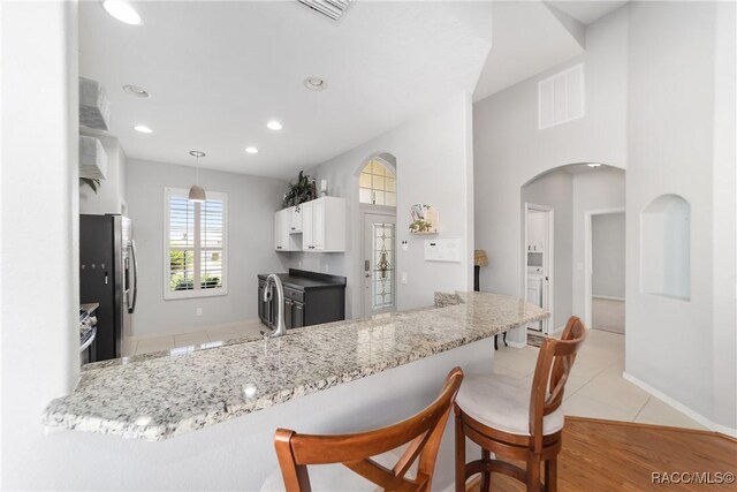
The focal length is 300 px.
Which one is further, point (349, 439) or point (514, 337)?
point (514, 337)

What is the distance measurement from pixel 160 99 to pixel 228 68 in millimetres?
923

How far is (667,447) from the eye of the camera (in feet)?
7.20

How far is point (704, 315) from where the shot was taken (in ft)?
8.43

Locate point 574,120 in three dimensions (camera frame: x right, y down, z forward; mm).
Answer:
(2437, -1488, 3557)

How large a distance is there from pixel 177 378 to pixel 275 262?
5.25m

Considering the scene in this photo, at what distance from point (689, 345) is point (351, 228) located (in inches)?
145

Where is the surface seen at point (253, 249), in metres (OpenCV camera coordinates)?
(-2.18, 0.07, 5.71)

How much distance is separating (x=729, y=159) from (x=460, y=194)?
6.91ft

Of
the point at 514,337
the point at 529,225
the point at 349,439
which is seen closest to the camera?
the point at 349,439

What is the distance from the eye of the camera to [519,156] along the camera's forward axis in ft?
13.5

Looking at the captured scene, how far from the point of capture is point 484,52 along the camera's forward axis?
6.72 feet

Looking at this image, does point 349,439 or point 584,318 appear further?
point 584,318

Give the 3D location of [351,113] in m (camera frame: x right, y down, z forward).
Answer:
(-0.16, -1.30, 2.96)

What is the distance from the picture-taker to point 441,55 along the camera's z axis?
2039 millimetres

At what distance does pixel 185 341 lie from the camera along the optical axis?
4598mm

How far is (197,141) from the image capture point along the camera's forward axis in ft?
12.3

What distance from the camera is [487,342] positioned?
1764 millimetres

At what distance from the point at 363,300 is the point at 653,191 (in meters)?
3.53

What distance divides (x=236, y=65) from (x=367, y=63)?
930mm

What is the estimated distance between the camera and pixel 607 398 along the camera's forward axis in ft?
9.52

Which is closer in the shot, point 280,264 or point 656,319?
point 656,319

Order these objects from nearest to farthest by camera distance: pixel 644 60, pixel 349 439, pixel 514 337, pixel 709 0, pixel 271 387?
pixel 349 439
pixel 271 387
pixel 709 0
pixel 644 60
pixel 514 337
